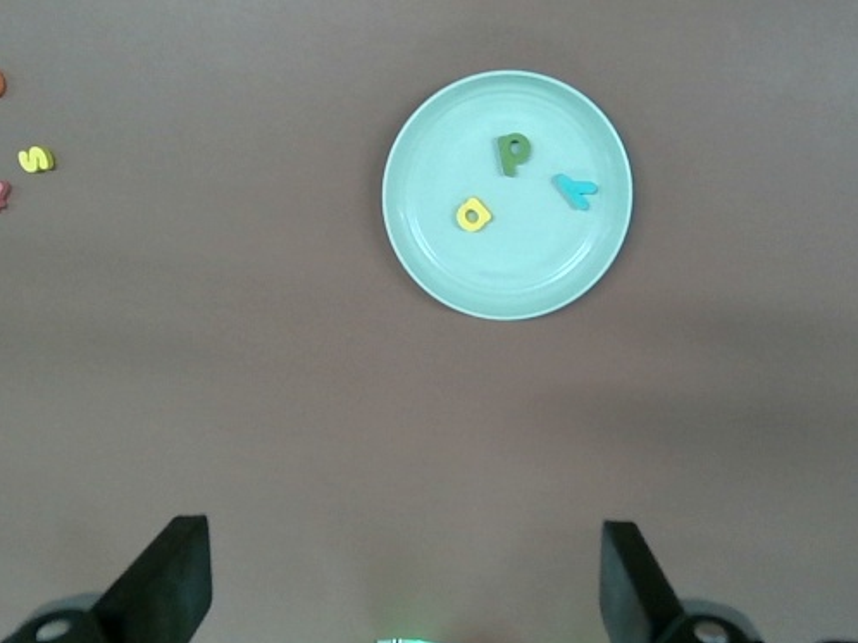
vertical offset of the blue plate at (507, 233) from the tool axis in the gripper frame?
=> It's 62 mm up in the gripper's frame.
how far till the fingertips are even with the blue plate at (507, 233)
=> Something like 405 mm.
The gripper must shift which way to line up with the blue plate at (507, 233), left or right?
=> Right, that's it.
